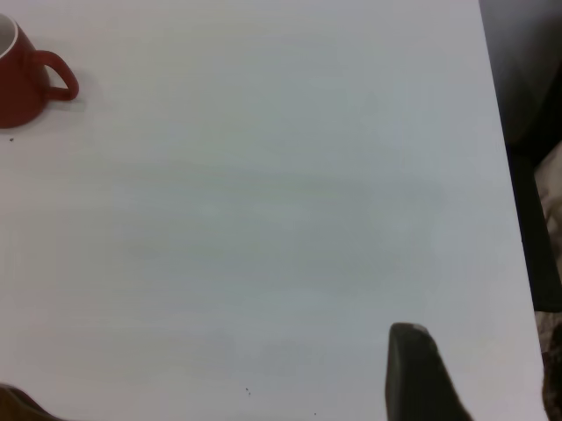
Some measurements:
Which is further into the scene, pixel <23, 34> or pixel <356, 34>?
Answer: pixel <356, 34>
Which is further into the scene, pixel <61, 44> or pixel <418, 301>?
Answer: pixel <61, 44>
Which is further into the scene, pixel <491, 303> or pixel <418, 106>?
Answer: pixel <418, 106>
